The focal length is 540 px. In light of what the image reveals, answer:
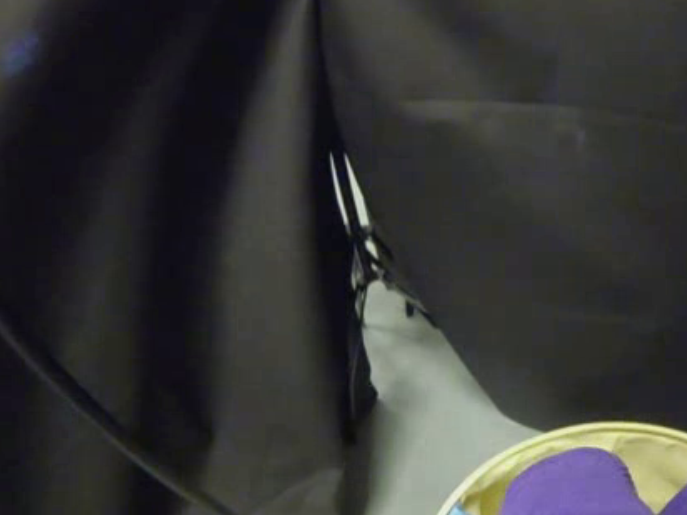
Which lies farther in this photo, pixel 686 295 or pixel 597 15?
pixel 686 295

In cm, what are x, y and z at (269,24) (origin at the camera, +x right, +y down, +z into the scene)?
(-12.6, -31.3, 60.3)

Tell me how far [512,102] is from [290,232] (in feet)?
1.07

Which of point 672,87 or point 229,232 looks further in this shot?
point 229,232

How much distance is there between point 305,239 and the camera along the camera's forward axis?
71.4cm

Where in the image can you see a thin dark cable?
(44, 360)

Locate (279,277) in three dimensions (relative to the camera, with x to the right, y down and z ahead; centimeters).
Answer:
(-8.6, 2.7, 70.5)

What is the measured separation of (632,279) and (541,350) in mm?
208

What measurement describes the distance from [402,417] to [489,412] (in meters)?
0.16

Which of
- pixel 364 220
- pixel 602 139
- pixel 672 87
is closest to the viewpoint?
pixel 672 87

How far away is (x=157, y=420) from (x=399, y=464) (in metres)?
0.47

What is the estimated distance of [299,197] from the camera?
698mm

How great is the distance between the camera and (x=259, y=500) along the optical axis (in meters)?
0.76

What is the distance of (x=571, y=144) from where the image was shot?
1.784 feet

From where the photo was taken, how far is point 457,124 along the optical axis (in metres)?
0.61

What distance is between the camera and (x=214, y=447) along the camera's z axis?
2.289ft

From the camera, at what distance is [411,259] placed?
0.78 metres

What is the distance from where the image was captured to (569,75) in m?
0.51
